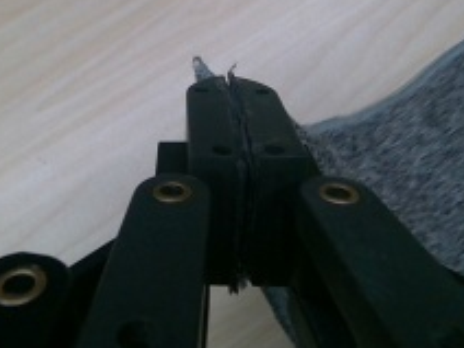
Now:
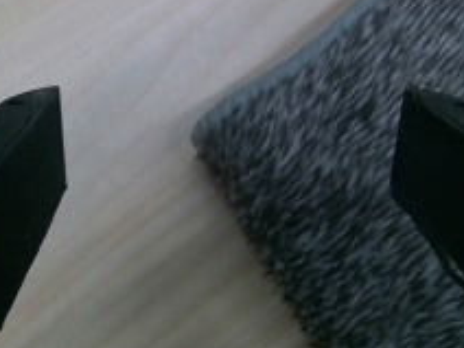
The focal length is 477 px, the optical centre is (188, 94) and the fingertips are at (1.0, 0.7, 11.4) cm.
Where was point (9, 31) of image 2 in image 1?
[260, 29]
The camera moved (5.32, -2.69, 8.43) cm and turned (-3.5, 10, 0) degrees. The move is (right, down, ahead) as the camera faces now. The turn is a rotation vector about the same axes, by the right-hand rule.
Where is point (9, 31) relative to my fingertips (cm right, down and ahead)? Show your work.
In image 1: (260, 29)
Lens distortion: small
Without the rotation = (260, 29) rotated by (3.5, -10, 0) degrees = (176, 0)
Parallax in x = 176 - 9 = 167 px
Pixels from centre = 176 - 188 = -12 px
Depth = (focal length * move right - pixels from centre * move ahead) / parallax = (477 * 5.32 - (-12) * 8.43) / 167 = (2537.64 - (-101.16)) / 167 = 2638.8 / 167 = 15.8 cm
Right of the camera = (x - centre x) * depth / focal length = (9 - 188) * 15.8 / 477 = -5.9 cm
Down from the camera = (y - centre y) * depth / focal length = (31 - 94) * 15.8 / 477 = -2.1 cm
From the fingertips = (right, down, depth) - fingertips = (-5.9, -2.1, 15.8) - (1.0, 0.7, 11.4) = (-6.9, -2.8, 4.4) cm
Between the fingers? no
